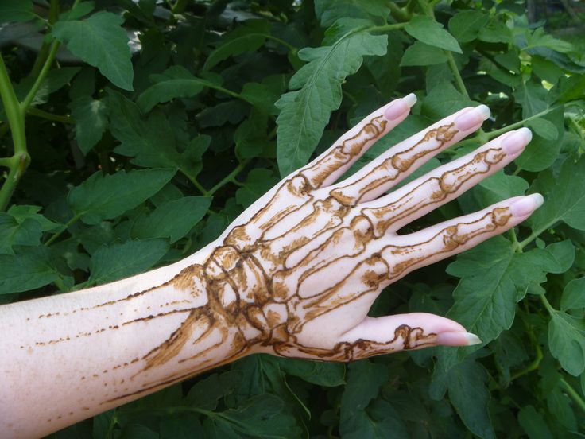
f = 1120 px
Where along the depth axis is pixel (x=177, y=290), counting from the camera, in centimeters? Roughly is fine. About 59 centimeters
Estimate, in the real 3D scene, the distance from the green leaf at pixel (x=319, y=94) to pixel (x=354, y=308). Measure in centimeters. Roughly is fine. About 13 centimeters
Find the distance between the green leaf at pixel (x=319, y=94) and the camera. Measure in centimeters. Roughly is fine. About 63 centimeters
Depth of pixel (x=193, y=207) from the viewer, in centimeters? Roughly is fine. About 66 centimeters
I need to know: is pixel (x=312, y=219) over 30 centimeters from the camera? Yes
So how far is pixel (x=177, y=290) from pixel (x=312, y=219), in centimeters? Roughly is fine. About 8 centimeters
